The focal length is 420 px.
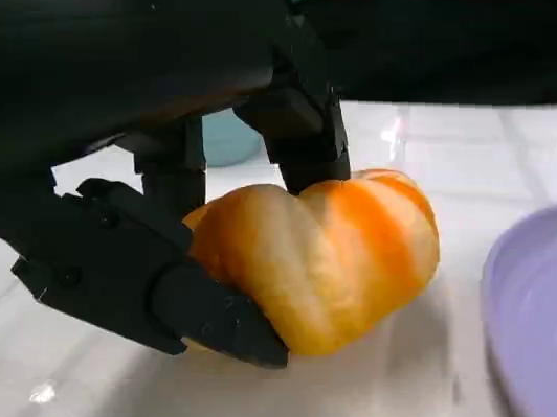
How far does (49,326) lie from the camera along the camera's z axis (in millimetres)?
191

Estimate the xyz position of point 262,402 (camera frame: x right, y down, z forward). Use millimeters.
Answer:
(-6, 71, 151)

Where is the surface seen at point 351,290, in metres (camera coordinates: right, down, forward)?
(0.021, 0.024, 0.121)

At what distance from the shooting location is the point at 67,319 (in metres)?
0.194

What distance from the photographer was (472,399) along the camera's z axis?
0.145m

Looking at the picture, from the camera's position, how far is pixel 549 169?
281 millimetres

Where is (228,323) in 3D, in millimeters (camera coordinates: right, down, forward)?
(-13, 30, 110)

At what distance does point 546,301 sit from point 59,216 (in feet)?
0.590

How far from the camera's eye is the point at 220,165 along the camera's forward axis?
0.322 m

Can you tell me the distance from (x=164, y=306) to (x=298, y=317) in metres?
0.040

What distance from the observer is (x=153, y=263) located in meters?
0.095

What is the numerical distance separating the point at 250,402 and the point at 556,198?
22.0 centimetres

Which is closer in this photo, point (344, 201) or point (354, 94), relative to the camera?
point (344, 201)

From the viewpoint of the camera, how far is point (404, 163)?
30.5cm

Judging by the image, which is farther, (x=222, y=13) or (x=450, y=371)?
(x=450, y=371)

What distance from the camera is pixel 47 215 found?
0.078m

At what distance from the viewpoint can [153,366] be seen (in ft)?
0.551

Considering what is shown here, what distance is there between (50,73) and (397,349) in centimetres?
15.5

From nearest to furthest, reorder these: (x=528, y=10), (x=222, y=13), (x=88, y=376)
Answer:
(x=222, y=13)
(x=88, y=376)
(x=528, y=10)

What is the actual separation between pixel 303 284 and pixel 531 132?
311mm

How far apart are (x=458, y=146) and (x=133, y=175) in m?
0.257

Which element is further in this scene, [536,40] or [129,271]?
[536,40]

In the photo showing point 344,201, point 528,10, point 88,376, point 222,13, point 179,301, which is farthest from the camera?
point 528,10
